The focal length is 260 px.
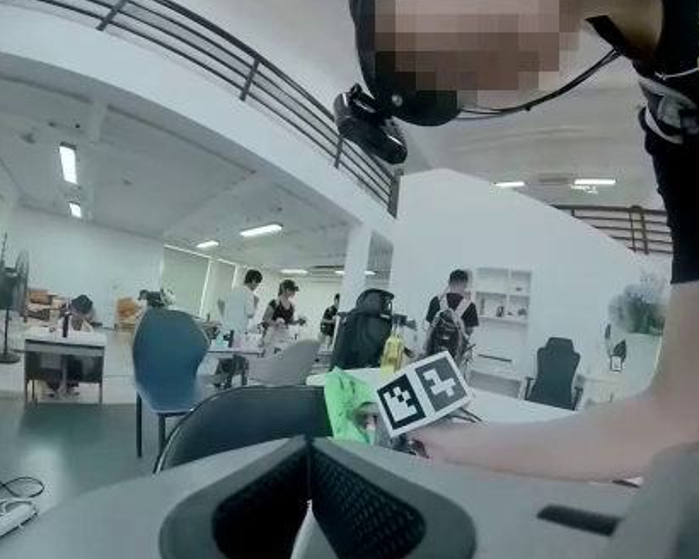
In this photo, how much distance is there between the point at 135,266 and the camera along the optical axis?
437.2cm

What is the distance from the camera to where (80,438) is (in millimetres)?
778

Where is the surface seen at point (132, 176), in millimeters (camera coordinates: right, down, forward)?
(-3027, -1617, 2817)

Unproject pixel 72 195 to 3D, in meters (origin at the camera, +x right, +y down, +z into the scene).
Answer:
(-4.825, -1.752, 2.955)

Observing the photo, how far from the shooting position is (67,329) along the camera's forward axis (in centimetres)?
103.5

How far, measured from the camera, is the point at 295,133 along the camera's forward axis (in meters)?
2.813

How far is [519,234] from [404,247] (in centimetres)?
165.4

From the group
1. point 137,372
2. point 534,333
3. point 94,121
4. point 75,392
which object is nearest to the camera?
point 137,372

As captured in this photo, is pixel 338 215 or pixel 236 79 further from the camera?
pixel 338 215

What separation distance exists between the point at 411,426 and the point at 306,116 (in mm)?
3531

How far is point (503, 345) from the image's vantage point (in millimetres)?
2970

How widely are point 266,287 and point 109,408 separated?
17.081 ft

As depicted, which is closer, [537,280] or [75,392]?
[75,392]

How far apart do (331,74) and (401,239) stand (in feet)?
9.042

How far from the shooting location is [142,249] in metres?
4.477

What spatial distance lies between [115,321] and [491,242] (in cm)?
706.1

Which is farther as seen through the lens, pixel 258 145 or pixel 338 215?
pixel 338 215

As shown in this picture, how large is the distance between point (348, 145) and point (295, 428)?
12.759ft

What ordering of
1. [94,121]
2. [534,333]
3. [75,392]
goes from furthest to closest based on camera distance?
[534,333]
[94,121]
[75,392]

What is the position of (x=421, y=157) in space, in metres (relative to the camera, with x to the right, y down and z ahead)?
(1.661, -2.725, 5.614)

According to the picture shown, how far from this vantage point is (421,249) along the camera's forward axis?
3962 millimetres

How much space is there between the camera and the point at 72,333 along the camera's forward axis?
116.4 cm

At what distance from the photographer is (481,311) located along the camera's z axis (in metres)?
3.191
